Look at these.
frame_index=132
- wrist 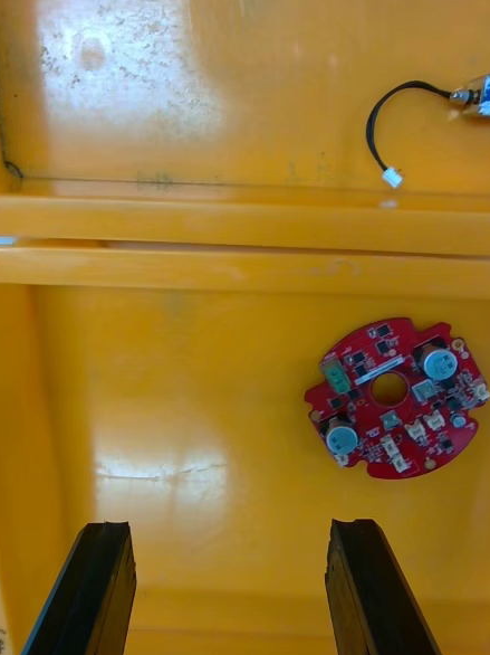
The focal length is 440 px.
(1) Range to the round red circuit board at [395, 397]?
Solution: 24.6 centimeters
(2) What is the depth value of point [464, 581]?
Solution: 29.5 centimeters
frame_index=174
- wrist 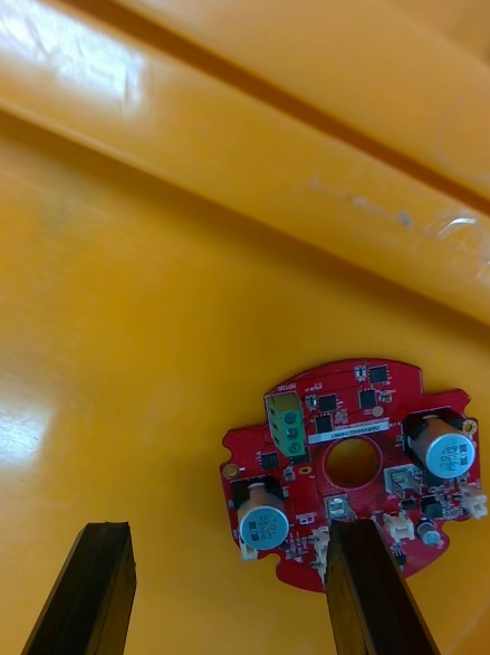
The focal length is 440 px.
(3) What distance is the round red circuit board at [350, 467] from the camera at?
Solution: 15.8 centimeters
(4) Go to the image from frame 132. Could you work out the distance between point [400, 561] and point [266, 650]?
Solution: 11.6 centimeters
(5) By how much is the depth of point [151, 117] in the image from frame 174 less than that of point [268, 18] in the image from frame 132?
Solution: 7.5 centimeters
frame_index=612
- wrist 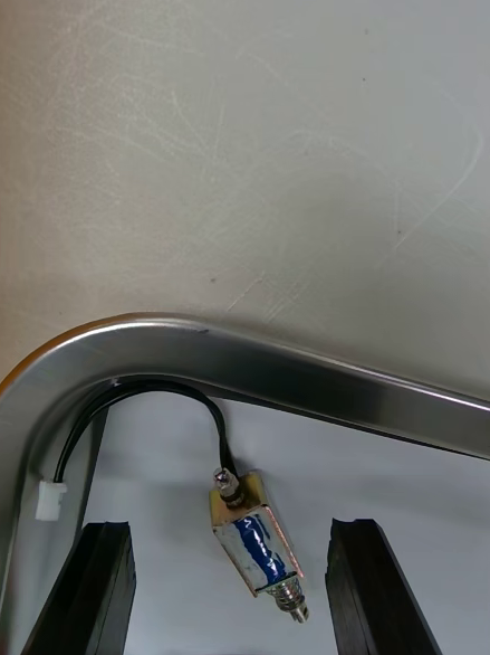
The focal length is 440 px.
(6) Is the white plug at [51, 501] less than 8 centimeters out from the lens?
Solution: no
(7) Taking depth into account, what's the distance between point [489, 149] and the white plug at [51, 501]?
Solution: 13.5 centimeters
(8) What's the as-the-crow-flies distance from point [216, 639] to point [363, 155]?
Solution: 15.5 centimeters
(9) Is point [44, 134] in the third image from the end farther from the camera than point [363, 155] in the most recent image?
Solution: yes
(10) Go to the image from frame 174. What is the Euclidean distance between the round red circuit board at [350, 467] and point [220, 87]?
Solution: 12.9 centimeters
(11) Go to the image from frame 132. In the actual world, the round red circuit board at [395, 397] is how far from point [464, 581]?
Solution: 15.3 centimeters
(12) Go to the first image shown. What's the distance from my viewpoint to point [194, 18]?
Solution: 19.2 centimeters
